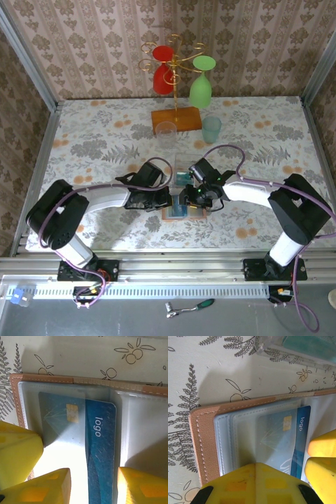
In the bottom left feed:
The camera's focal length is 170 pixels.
<question>Determine if the end effector, advanced 1 inch along its pointing direction, would still be short of the blue credit card at (100, 450).</question>
<answer>No.</answer>
